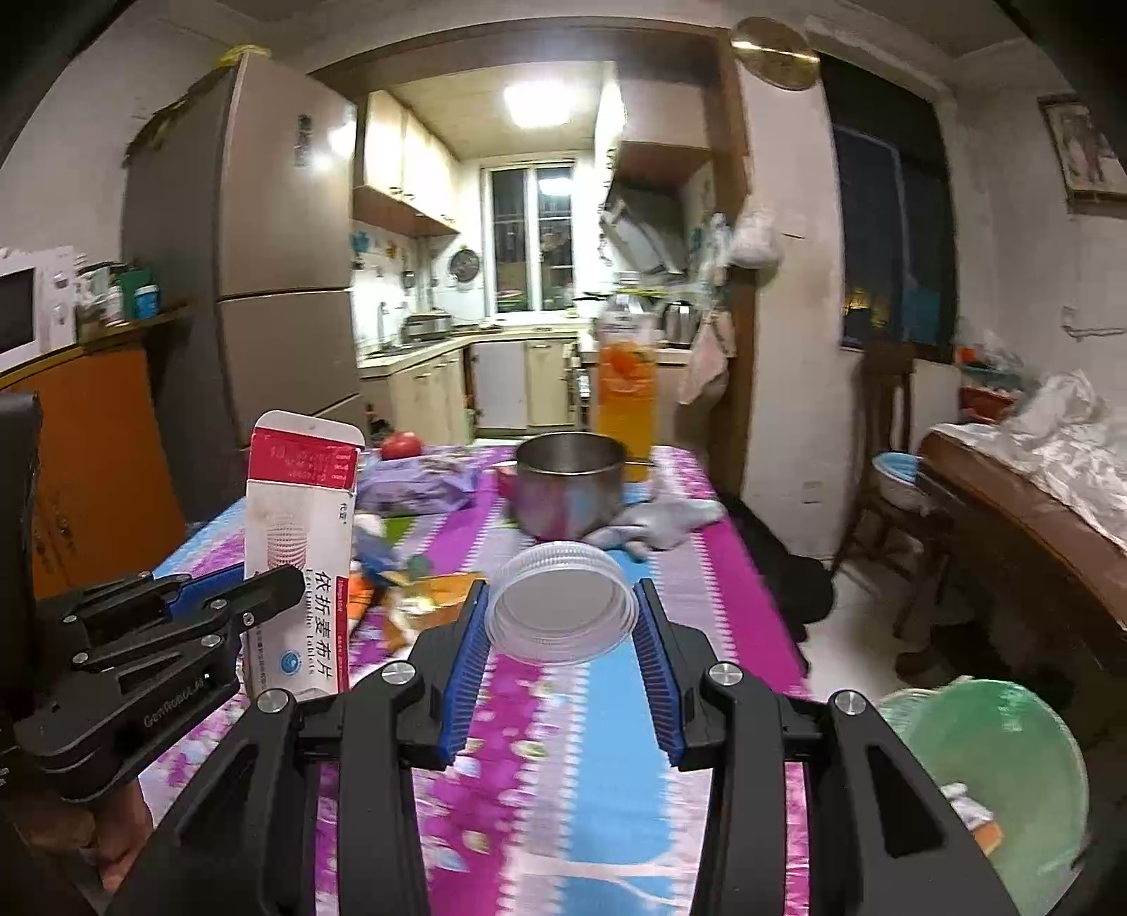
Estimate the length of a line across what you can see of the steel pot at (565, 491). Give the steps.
Real span ≈ 12.9 cm
Opposite edges: (511, 485), (622, 485)
Span in pixels = 622 - 511 = 111 px
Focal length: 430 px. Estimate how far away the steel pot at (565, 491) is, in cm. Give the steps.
Distance from the camera = focal length · real span / span in pixels = 430 · 12.9 / 111 = 50.0 cm
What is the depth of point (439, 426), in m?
2.375
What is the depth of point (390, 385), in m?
1.718
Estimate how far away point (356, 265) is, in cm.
224.1
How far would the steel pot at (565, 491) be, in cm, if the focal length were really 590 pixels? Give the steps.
Distance from the camera = focal length · real span / span in pixels = 590 · 12.9 / 111 = 68.6 cm
